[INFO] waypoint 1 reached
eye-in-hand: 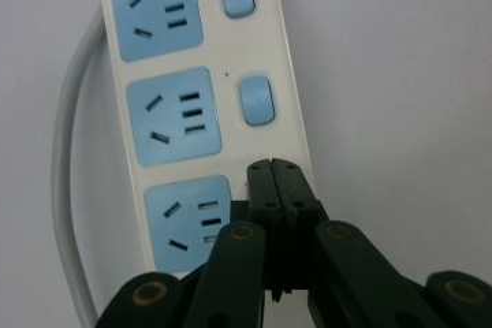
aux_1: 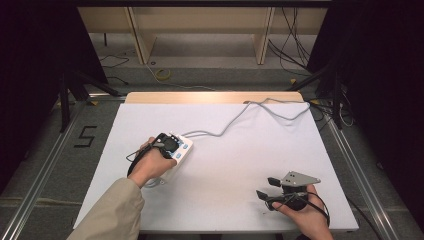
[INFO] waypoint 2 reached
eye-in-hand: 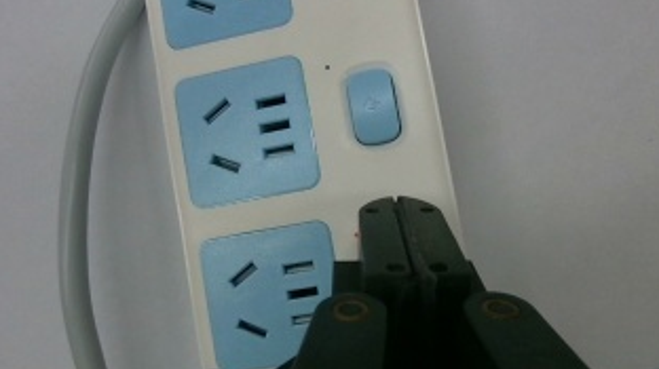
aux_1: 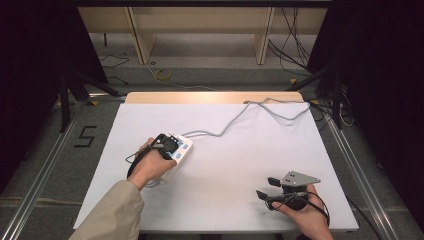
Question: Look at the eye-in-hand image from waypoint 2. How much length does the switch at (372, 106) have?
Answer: I'd say 18 mm.

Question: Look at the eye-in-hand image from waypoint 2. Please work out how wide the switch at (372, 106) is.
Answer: Maybe 11 mm.

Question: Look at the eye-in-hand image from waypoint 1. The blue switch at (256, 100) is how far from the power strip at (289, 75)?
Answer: Just about 15 mm.

